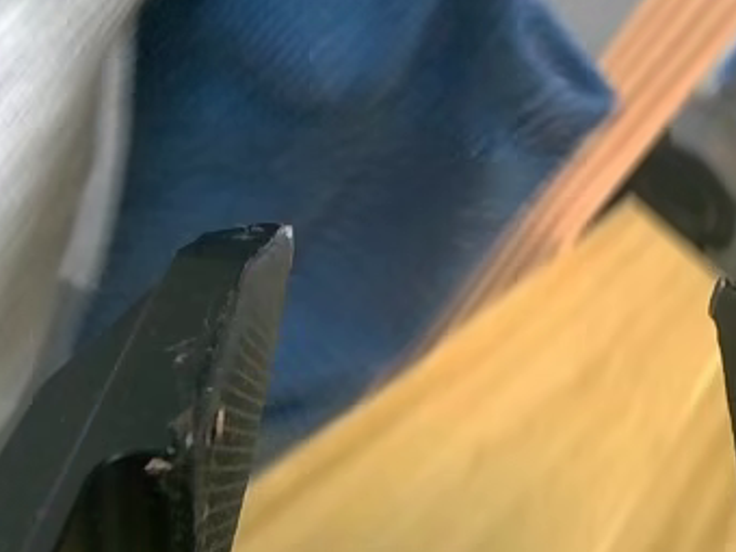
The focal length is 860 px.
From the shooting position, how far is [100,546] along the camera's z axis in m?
0.063

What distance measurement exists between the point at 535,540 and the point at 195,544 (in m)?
0.229

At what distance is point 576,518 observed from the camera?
0.947 ft

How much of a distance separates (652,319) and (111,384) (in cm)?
34.9

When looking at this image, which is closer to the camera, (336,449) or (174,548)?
(174,548)

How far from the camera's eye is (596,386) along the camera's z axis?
0.336m

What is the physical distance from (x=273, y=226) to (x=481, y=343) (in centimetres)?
23.6

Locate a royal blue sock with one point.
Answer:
(386,124)

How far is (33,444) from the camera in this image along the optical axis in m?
0.064

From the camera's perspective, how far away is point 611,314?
1.219 feet

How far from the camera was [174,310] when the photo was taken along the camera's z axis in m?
0.075

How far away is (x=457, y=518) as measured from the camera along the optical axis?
0.879 feet

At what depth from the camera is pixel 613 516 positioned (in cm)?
29.7

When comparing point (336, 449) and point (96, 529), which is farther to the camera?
point (336, 449)

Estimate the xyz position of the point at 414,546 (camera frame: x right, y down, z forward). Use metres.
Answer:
(0.014, 0.080, 0.255)

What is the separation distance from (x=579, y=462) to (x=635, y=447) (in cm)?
3.2

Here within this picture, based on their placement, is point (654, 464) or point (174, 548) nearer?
point (174, 548)

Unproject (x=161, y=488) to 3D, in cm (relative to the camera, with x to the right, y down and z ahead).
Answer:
(-1.5, 1.5, 6.3)
